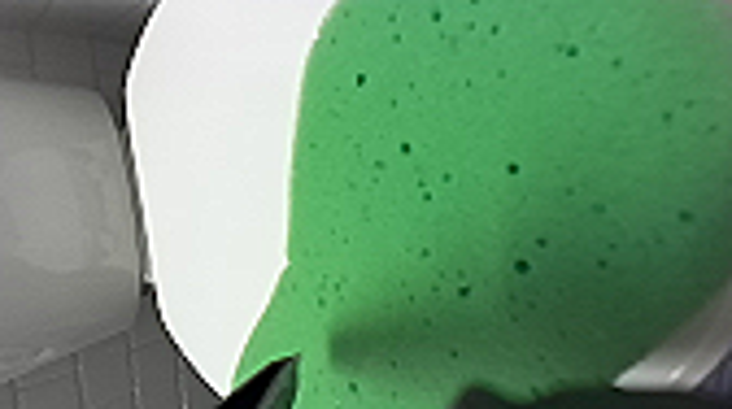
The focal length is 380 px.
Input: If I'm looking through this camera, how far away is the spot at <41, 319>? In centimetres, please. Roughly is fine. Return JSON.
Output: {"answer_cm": 43}
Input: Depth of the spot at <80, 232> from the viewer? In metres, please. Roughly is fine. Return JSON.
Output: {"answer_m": 0.43}
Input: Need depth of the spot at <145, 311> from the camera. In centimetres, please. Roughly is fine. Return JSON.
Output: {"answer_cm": 69}
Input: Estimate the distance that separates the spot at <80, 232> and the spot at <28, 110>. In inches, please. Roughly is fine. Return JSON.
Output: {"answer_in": 5}
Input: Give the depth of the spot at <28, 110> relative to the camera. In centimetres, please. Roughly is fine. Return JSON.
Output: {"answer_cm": 39}
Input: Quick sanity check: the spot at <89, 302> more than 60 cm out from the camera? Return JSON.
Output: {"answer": false}
